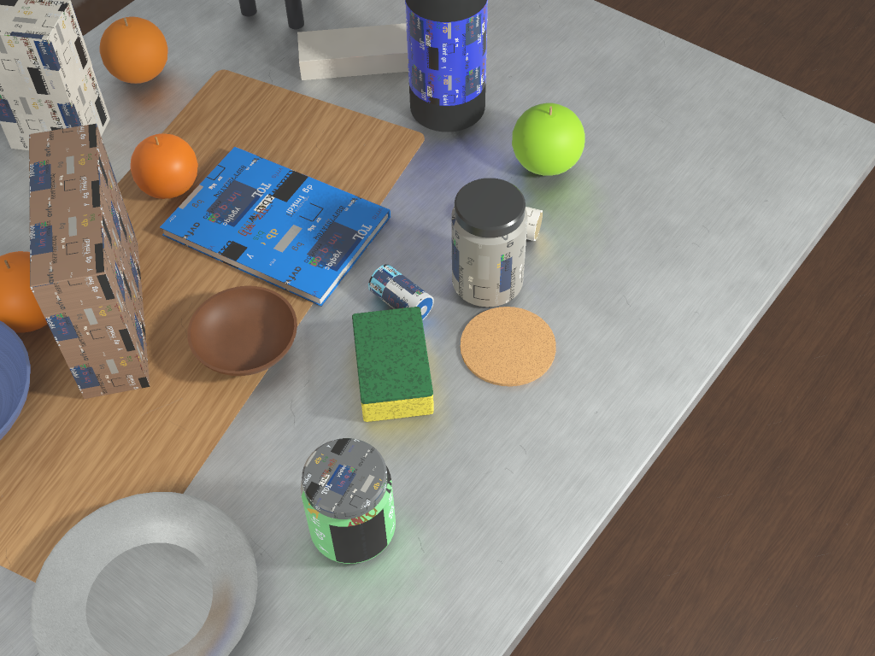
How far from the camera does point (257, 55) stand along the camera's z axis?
4.564ft

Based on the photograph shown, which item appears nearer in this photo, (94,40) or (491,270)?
(491,270)

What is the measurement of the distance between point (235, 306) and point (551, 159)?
36.8 centimetres

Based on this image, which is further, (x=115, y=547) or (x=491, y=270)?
(x=491, y=270)

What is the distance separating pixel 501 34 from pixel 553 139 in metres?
0.264

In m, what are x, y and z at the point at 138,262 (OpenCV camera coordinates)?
(-0.311, -0.068, 1.181)

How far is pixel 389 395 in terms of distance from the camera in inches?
41.17

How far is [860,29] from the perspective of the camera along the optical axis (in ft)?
8.191

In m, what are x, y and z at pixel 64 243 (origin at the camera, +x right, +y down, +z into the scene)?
(-0.322, -0.073, 0.983)

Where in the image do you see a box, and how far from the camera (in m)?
[86,261], 0.969 m

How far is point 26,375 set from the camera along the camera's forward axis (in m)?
1.067

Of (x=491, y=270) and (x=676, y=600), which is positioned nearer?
(x=491, y=270)

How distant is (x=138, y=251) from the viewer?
1197mm

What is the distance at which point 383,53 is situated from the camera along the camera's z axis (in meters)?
1.346

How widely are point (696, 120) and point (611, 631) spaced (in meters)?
0.785

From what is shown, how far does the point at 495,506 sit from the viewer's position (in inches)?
40.09

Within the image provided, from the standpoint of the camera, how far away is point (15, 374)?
1.087 meters

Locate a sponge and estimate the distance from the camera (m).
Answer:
(392, 364), 1.067 m

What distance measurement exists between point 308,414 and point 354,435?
0.050 metres
